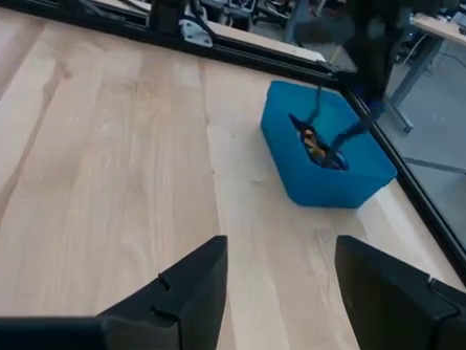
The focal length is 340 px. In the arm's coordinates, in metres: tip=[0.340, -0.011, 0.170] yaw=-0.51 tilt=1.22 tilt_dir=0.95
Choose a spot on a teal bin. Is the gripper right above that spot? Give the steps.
Teal bin: at (319, 187)
Spot straight below the gripper: below the picture
Offset right in the picture: about 0.117 m
Offset up in the picture: about 0.221 m
Picture right, in the arm's axes = (cos(yaw), sin(yaw)) = (cos(-0.51), sin(-0.51)) = (0.873, -0.488)
Picture up, in the arm's axes = (-sin(yaw), cos(yaw)) = (0.488, 0.873)
Move = offset right * picture right + offset up * picture up = 0.117 * (0.873, -0.488) + 0.221 * (0.488, 0.873) = (0.210, 0.136) m
Target = tip + move = (0.340, -0.011) + (0.210, 0.136) = (0.550, 0.125) m
Length of the move = sqrt(0.210^2 + 0.136^2) = 0.250 m
Lined up (within 0.02 m)? 0.250 >= 0.02, so no
